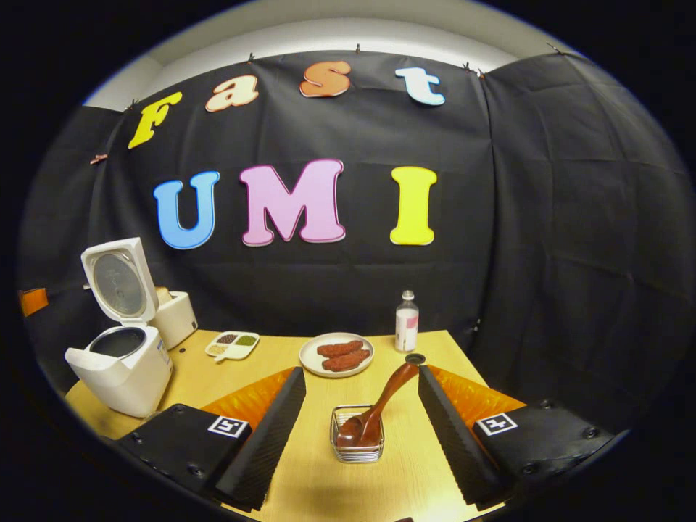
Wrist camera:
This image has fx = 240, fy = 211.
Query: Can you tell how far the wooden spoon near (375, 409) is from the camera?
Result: About 0.273 meters.
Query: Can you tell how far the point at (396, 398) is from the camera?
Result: About 0.394 meters.
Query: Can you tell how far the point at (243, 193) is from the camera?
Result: About 0.710 meters.
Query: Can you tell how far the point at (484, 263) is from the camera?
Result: About 0.810 meters.
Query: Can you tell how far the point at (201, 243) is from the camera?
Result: About 0.726 meters.
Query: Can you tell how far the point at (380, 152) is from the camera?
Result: About 0.718 meters.
